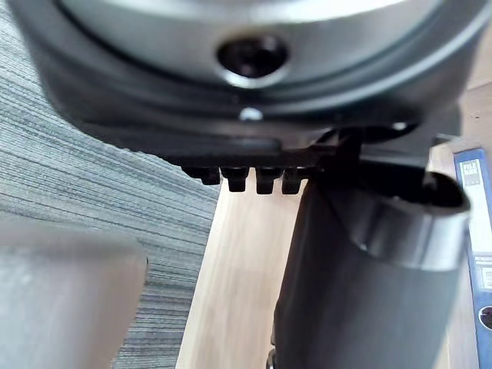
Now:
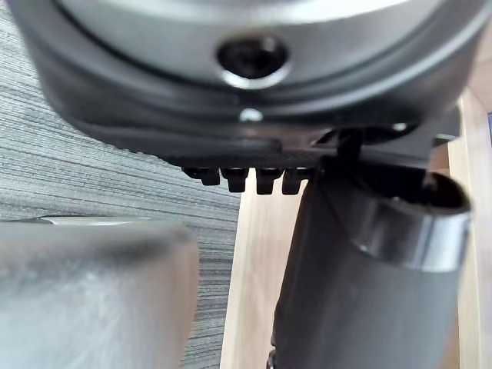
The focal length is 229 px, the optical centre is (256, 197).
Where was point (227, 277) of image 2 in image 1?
[186, 308]
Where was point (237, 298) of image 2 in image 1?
[194, 333]
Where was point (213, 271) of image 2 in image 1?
[171, 299]
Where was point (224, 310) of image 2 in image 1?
[177, 347]
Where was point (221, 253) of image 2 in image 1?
[183, 279]
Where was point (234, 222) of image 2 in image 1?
[202, 245]
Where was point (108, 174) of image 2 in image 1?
[68, 177]
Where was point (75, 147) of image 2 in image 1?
[36, 144]
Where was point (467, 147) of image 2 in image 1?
hidden
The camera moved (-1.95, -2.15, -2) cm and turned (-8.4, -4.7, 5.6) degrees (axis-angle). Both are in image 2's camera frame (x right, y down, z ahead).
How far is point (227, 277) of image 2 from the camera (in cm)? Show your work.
Match in image 1: (186, 308)
Lens distortion: small
Corrected for the turn = (186, 308) rotated by (8.4, 4.7, -5.6) degrees = (218, 272)
Disparity in x = 218 - 227 = -9 px, too small to triangulate
Estimated depth ~ 60.9 cm
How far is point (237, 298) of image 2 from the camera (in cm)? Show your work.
Match in image 1: (194, 333)
Lens distortion: small
Corrected for the turn = (194, 333) rotated by (8.4, 4.7, -5.6) degrees = (228, 293)
Disparity in x = 228 - 237 = -9 px, too small to triangulate
Estimated depth ~ 59.3 cm
